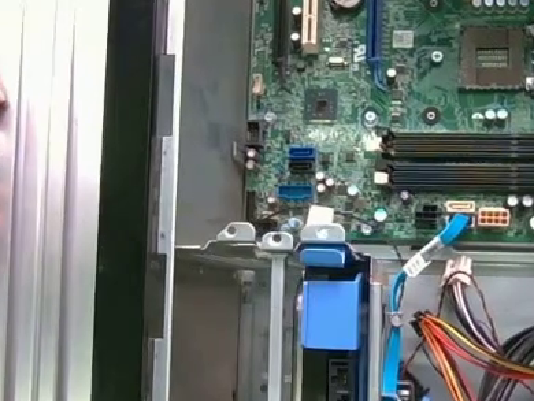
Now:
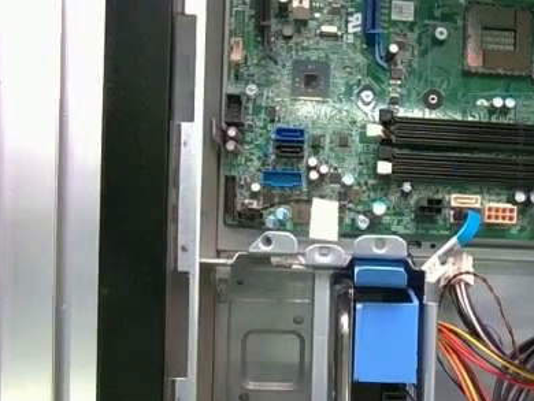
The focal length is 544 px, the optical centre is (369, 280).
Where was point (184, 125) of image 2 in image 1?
[164, 139]
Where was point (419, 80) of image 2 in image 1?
[418, 99]
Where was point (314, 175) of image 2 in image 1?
[321, 188]
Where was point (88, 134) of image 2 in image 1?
hidden
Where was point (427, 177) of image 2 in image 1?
[425, 186]
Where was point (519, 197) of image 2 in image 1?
[512, 201]
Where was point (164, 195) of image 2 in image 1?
[145, 193]
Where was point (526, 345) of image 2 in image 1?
[513, 339]
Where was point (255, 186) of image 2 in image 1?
[271, 199]
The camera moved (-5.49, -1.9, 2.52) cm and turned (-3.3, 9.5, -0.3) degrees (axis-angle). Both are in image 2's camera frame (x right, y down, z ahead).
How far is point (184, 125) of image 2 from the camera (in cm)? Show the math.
Match in image 1: (164, 139)
Lens distortion: small
With the camera's turn undone = (164, 139) rotated by (3.3, -9.5, 0.3) degrees = (49, 90)
Parallax in x = 49 - 184 = -135 px
Pixels from centre = 49 - 369 = -320 px
Depth = (focal length * move right - pixels from centre * move ahead) / parallax = (544 * (-5.49) - (-320) * 2.52) / (-135) = (-2986.56 - (-806.4)) / (-135) = -2180.16 / (-135) = 16.1 cm
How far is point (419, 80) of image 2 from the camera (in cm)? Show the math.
Match in image 1: (418, 99)
Lens distortion: small
With the camera's turn undone = (418, 99) rotated by (3.3, -9.5, 0.3) degrees = (329, 64)
Parallax in x = 329 - 419 = -90 px
Pixels from centre = 329 - 369 = -40 px
Depth = (focal length * move right - pixels from centre * move ahead) / parallax = (544 * (-5.49) - (-40) * 2.52) / (-90) = (-2986.56 - (-100.8)) / (-90) = -2885.76 / (-90) = 32.1 cm
